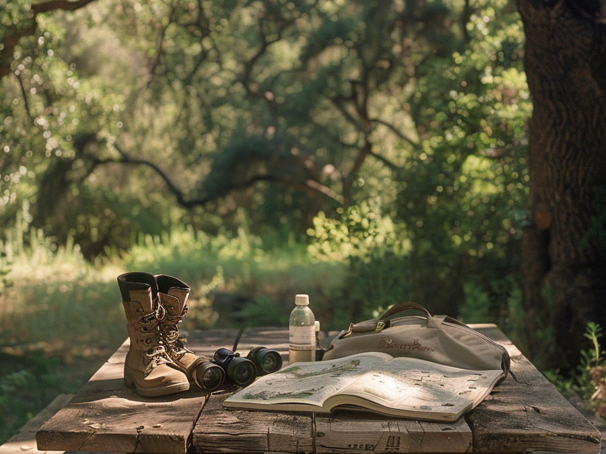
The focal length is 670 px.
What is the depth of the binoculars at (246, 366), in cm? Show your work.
Edges: (211, 361), (281, 357)
Physical size ≈ 26.2 cm
Size in pixels = √((281 - 211)² + (361 - 357)²) = 70 px
Distance = focal length · physical size / size in pixels = 670 · 26.2 / 70 = 250.8 cm
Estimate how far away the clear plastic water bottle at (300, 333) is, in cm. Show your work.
Edges: (302, 294), (302, 361)
Physical size ≈ 26.7 cm
Size in pixels = 361 - 294 = 67 px
Distance = focal length · physical size / size in pixels = 670 · 26.7 / 67 = 267.0 cm
